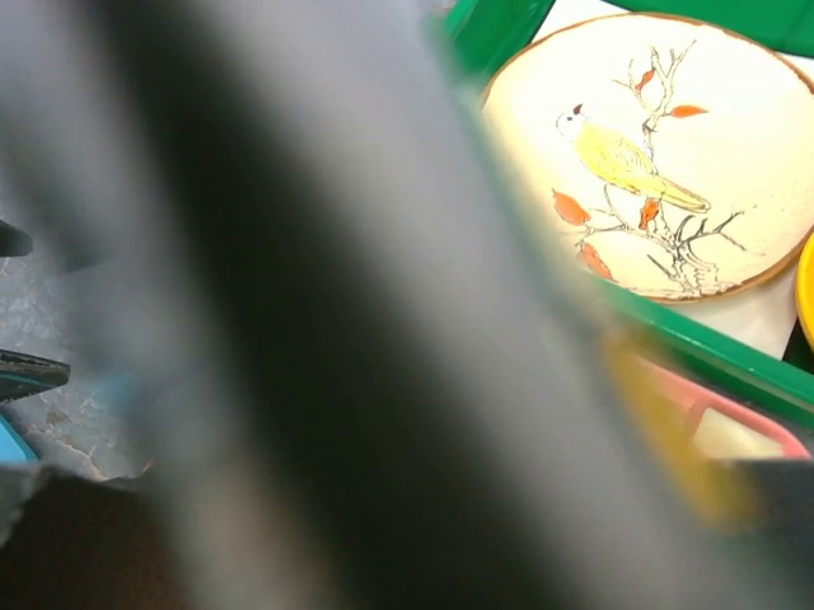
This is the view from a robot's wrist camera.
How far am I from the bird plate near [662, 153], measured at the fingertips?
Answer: about 243 mm
